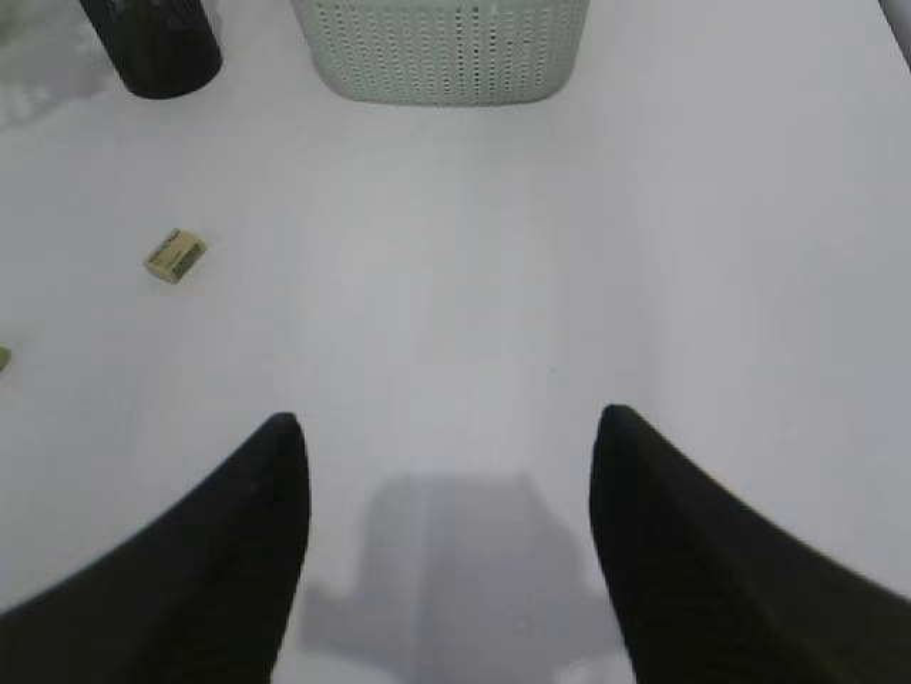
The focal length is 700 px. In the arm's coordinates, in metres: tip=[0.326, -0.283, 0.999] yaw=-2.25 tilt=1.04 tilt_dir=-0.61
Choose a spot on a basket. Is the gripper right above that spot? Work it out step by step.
Basket: at (453, 53)
Where the gripper would land: (500, 666)
Offset right in the image ≈ -0.010 m
Offset up in the image ≈ 0.352 m
Image right, in the arm's axes = (cos(yaw), sin(yaw)) = (cos(-2.25), sin(-2.25)) = (-0.628, -0.778)
Image up, in the arm's axes = (-sin(yaw), cos(yaw)) = (0.778, -0.628)
Move = offset right × image right + offset up × image up = -0.010 × (-0.628, -0.778) + 0.352 × (0.778, -0.628) = (0.280, -0.213) m
Goal = tip + move = (0.326, -0.283) + (0.280, -0.213) = (0.606, -0.496) m
Length of the move = √(0.280² + (-0.213)²) = 0.352 m
Lined up (within 0.02 m)? 0.352 ≥ 0.02, so no
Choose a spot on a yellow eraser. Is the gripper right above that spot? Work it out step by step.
Yellow eraser: at (181, 248)
Where the gripper would land: (500, 666)
Offset right in the image ≈ -0.180 m
Offset up in the image ≈ 0.230 m
Image right, in the arm's axes = (cos(yaw), sin(yaw)) = (cos(-2.25), sin(-2.25)) = (-0.628, -0.778)
Image up, in the arm's axes = (-sin(yaw), cos(yaw)) = (0.778, -0.628)
Move = offset right × image right + offset up × image up = -0.180 × (-0.628, -0.778) + 0.230 × (0.778, -0.628) = (0.292, -0.004) m
Goal = tip + move = (0.326, -0.283) + (0.292, -0.004) = (0.618, -0.287) m
Length of the move = √(0.292² + (-0.004)²) = 0.292 m
Lined up (within 0.02 m)? 0.292 ≥ 0.02, so no
